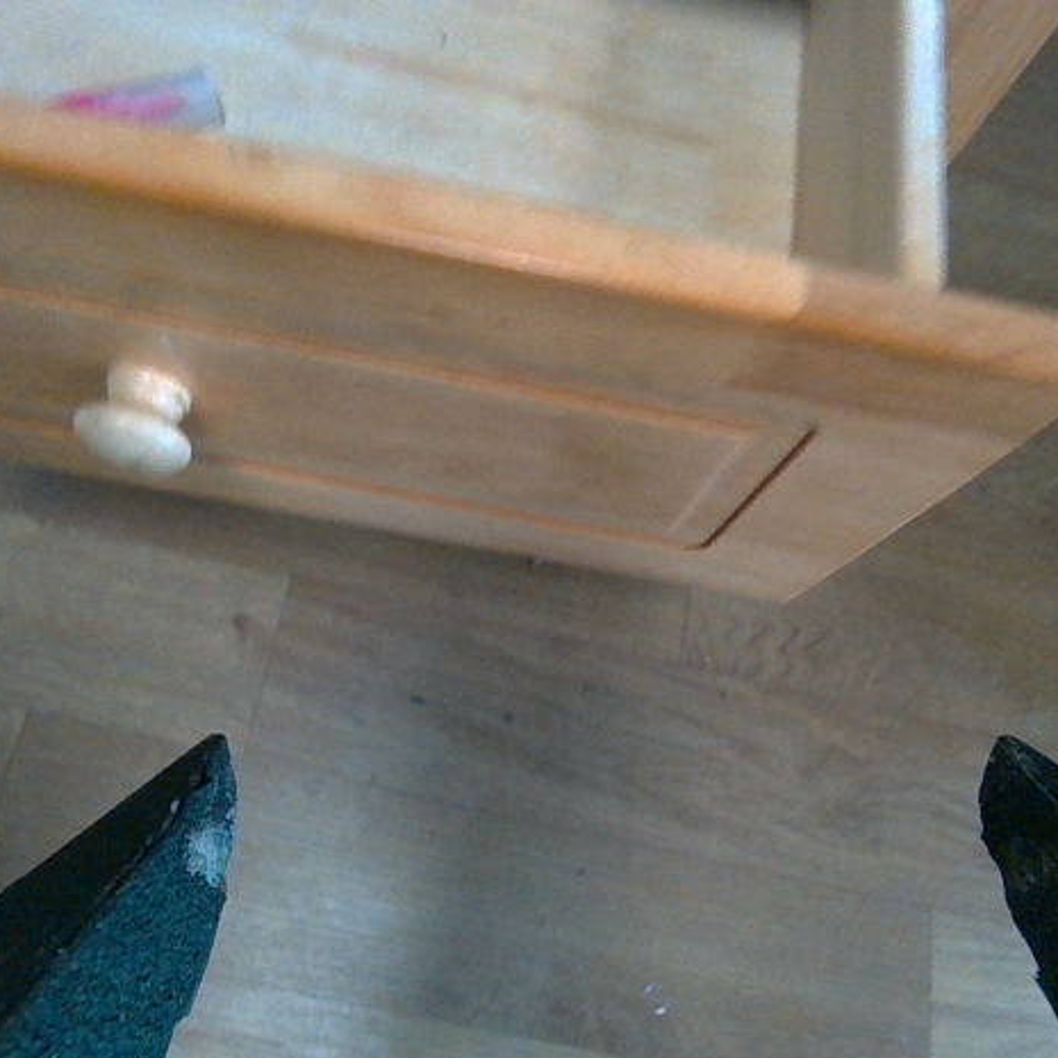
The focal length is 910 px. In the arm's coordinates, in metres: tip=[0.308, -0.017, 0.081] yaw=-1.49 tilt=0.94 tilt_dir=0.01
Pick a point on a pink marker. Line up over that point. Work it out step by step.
Pink marker: pixel (133, 98)
Where the gripper would land: (442, 914)
Gap right in the picture ≈ -0.115 m
Gap up in the picture ≈ 0.213 m
Picture right, in the arm's axes = (cos(yaw), sin(yaw)) = (cos(-1.49), sin(-1.49)) = (0.081, -0.997)
Picture up, in the arm's axes = (-sin(yaw), cos(yaw)) = (0.997, 0.081)
Move = gap right × picture right + gap up × picture up = -0.115 × (0.081, -0.997) + 0.213 × (0.997, 0.081) = (0.203, 0.132) m
New position = tip + move = (0.308, -0.017) + (0.203, 0.132) = (0.511, 0.115) m
Length of the move = √(0.203² + 0.132²) = 0.242 m
Already lined up (within 0.02 m)? 0.242 ≥ 0.02, so no
